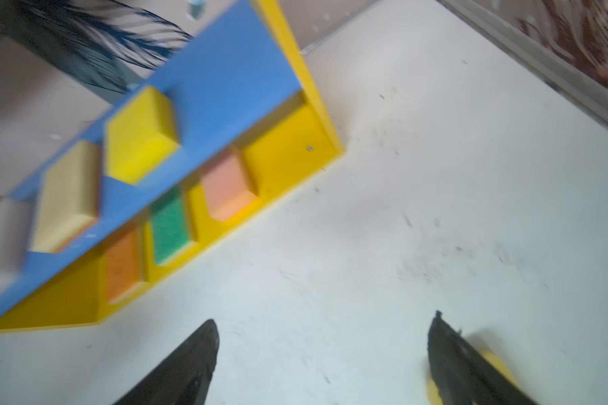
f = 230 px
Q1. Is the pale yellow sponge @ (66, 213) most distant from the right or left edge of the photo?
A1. right

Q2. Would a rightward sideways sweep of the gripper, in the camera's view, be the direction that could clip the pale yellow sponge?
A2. no

